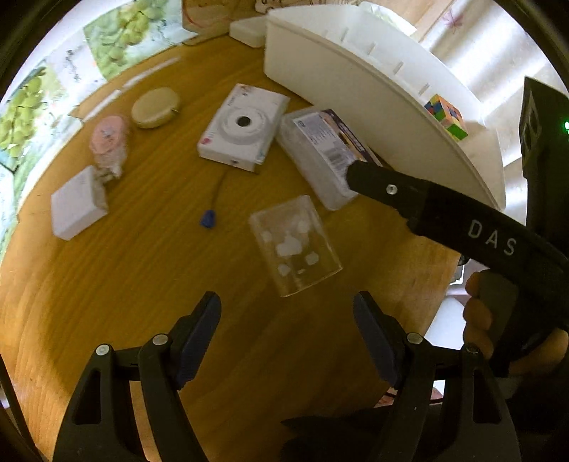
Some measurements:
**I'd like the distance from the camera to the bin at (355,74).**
approximately 0.140 m

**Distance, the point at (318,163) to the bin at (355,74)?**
approximately 0.091 m

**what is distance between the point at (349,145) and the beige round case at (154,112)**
approximately 0.185 m

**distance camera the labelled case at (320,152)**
approximately 0.157 m

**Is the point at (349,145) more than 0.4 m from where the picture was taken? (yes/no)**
no

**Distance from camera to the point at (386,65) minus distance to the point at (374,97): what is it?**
approximately 0.114 m

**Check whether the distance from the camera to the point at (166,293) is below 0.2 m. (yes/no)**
yes

